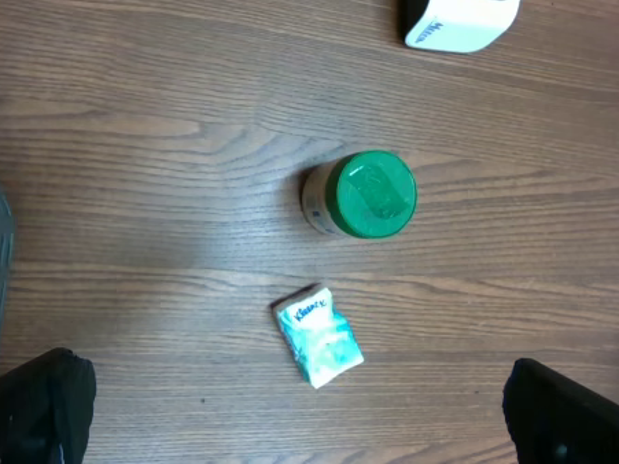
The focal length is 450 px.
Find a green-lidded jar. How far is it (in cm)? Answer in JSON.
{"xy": [361, 188], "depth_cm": 32.1}
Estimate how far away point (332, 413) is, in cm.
40.6
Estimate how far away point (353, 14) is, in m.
0.413
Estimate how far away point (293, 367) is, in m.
0.396
